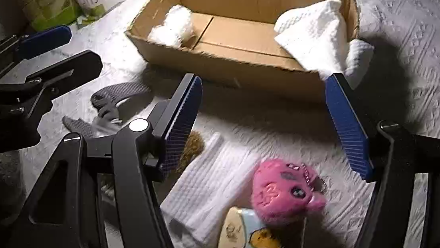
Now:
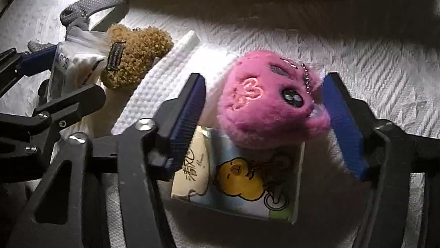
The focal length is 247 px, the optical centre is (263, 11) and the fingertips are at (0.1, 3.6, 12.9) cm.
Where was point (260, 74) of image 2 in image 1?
[276, 180]
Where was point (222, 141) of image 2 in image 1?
[253, 217]
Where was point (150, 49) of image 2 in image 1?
[188, 149]
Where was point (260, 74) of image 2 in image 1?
[276, 181]
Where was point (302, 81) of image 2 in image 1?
[303, 179]
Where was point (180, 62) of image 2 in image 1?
[212, 157]
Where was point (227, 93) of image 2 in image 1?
[257, 194]
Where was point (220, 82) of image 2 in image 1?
[247, 178]
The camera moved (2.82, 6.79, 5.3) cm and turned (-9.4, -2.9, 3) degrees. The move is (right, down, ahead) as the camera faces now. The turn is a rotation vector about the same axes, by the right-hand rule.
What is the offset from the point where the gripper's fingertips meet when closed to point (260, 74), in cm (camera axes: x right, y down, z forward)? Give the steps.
Match in image 1: (276, 180)
Lens distortion: too large to triangulate
Depth ≈ 11.4 cm
Right of the camera = (x - centre x) · depth / focal length = (260 - 263) · 11.4 / 247 = -0.1 cm
Down from the camera = (y - centre y) · depth / focal length = (74 - 11) · 11.4 / 247 = 2.9 cm
From the fingertips = (right, down, depth) - fingertips = (-0.1, 2.9, 11.4) - (0.1, 3.6, 12.9) = (-0.2, -0.7, -1.5) cm
Between the fingers? maybe
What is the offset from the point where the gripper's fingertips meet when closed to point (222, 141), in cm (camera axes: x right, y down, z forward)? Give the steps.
Match in image 1: (253, 217)
Lens distortion: significant, but it mostly cancels in the depth
Corrected for the turn = (253, 217) rotated by (9.4, 2.9, -3) degrees = (275, 156)
Parallax in x = 275 - 222 = 53 px
Pixels from centre = 275 - 263 = 12 px
Depth = (focal length · move right - pixels from centre · move ahead) / parallax = (247 · 2.82 - 12 · 5.3) / 53 = (696.54 - 63.6) / 53 = 632.94 / 53 = 11.9 cm
Right of the camera ≈ -2.2 cm
Down from the camera ≈ 7.0 cm
From the fingertips = (right, down, depth) - fingertips = (-2.2, 7.0, 11.9) - (0.1, 3.6, 12.9) = (-2.3, 3.4, -1.0) cm
Between the fingers? no
